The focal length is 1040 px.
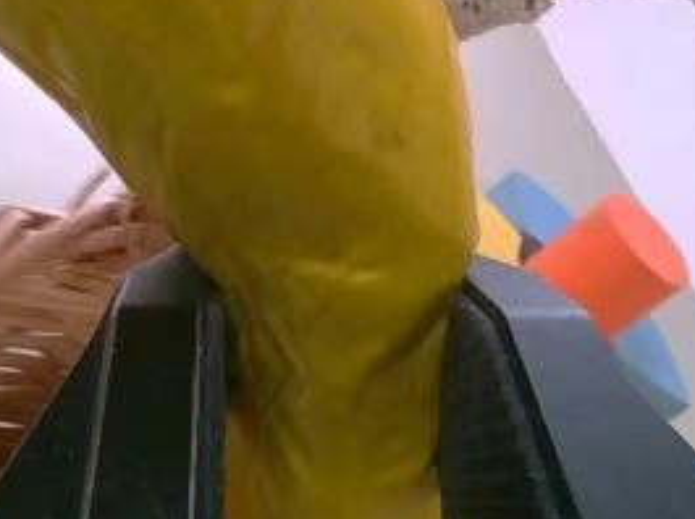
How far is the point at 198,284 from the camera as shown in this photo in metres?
0.08

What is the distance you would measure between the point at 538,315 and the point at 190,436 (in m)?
0.03

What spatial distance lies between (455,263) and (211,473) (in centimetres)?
3.0

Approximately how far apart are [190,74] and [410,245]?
0.02 metres

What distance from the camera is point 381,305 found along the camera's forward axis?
0.278 ft

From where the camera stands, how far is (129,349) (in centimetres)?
7.1

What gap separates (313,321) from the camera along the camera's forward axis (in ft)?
0.28

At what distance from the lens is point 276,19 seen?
0.07 m

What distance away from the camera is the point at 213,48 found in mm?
74

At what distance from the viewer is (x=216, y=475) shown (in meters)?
0.07

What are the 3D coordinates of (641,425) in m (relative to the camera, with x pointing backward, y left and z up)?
(-0.071, -0.019, -0.011)

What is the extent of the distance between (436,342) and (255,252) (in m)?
0.02

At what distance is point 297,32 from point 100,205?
13.6 centimetres

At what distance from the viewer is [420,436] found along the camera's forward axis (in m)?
0.09

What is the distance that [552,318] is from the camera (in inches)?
3.11

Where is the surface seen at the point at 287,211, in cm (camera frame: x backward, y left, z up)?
(-8.1, 0.5, 0.4)

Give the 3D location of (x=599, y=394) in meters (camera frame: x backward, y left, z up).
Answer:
(-0.072, -0.017, -0.009)
